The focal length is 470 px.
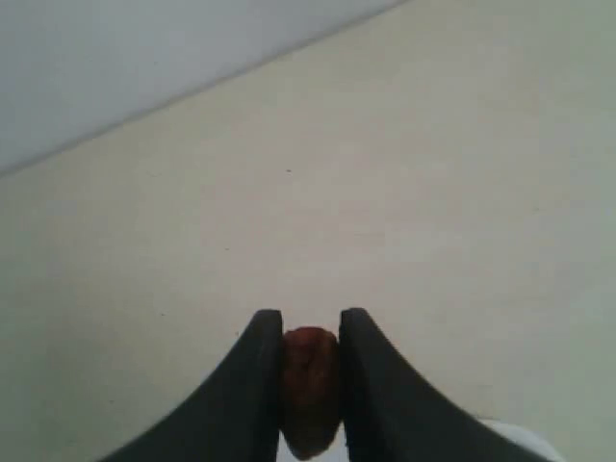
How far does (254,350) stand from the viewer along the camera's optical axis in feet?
0.31

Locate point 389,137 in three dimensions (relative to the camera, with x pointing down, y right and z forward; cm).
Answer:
(-4.8, 5.3, 30.2)

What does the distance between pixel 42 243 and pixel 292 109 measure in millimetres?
275

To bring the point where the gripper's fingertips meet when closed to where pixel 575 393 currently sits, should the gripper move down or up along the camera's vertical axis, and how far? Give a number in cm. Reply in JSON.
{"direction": "down", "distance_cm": 5.0}

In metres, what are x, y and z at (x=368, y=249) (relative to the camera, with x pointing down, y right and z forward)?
(0.023, 0.037, 0.289)

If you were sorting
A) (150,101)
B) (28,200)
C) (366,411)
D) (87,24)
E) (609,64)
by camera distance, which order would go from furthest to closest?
1. (28,200)
2. (150,101)
3. (87,24)
4. (609,64)
5. (366,411)

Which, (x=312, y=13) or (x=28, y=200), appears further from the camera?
(x=28, y=200)

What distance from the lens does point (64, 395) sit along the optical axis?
1.255 feet

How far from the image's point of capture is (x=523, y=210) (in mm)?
252

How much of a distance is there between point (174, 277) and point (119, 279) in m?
0.06

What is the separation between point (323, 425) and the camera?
0.10 meters

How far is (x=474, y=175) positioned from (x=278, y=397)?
0.20 metres

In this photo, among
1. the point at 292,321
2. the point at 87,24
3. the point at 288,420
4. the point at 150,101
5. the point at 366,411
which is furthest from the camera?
the point at 150,101

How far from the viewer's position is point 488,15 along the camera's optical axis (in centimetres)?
29.1

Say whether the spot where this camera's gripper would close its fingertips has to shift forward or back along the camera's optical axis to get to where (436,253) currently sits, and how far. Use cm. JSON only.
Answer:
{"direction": "forward", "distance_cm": 14.8}

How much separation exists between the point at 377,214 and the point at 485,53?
0.377ft

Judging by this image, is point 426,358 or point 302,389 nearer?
point 302,389

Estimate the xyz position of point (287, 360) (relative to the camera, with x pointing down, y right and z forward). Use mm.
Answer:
(34, -4, 108)

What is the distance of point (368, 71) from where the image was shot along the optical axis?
32.2 cm

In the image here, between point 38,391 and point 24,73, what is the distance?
25.8 centimetres

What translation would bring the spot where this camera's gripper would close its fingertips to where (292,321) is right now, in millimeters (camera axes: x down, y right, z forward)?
(36, -11, 181)

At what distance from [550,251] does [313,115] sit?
174 mm

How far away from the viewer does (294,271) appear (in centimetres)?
31.0

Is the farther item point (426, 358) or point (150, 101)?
point (150, 101)

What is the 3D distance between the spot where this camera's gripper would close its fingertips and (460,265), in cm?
16.3

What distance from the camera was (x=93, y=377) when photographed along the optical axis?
1.221 feet

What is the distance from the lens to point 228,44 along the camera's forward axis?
358 millimetres
